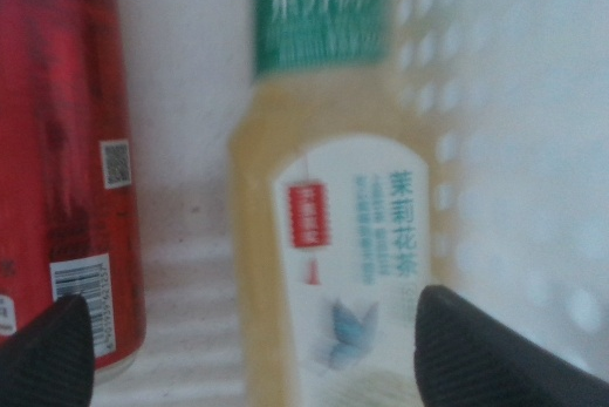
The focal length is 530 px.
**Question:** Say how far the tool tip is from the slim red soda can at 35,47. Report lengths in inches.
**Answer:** about 4.4 in

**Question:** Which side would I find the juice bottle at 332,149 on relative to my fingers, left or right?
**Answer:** right

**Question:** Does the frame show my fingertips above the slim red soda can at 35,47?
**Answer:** no

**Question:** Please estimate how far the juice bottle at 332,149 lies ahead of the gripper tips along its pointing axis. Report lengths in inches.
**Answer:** about 2.5 in

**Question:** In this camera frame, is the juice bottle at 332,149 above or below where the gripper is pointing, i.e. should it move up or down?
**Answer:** up

